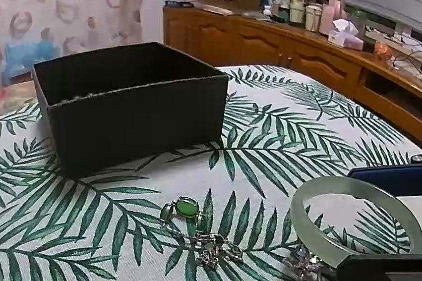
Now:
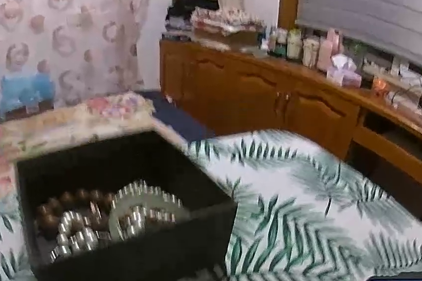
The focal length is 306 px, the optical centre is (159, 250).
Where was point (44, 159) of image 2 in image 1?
[58, 64]
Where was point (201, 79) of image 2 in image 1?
[204, 43]
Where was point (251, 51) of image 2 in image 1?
[254, 16]
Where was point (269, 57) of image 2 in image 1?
[271, 21]
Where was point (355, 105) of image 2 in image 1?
[356, 65]
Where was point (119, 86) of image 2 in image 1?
hidden
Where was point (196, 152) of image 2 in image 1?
hidden
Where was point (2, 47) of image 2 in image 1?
[6, 17]
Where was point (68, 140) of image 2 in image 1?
hidden
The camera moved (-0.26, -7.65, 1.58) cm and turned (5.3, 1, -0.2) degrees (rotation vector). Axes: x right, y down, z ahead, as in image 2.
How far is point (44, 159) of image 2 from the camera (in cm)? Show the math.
Match in image 1: (58, 64)
Lens distortion: too large to triangulate
Depth by eye ≈ 23.3 cm
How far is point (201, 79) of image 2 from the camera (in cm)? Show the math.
Match in image 1: (204, 43)
Lens distortion: too large to triangulate
Depth by eye ≈ 167.1 cm
